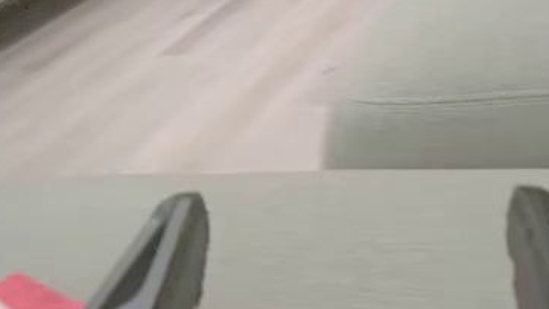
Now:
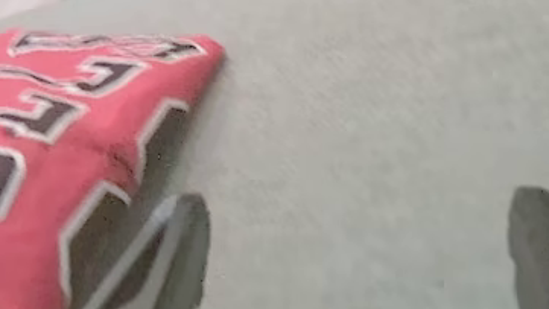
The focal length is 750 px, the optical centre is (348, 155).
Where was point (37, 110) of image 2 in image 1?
out of view
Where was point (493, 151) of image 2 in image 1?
out of view
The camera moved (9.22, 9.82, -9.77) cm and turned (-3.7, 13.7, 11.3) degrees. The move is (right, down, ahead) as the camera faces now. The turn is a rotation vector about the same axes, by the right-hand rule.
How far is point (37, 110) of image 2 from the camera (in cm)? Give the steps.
Same point in image 1: out of view, so can't triangulate
Depth ≈ 21.9 cm
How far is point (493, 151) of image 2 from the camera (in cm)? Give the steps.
Same point in image 1: out of view, so can't triangulate
Depth ≈ 19.8 cm
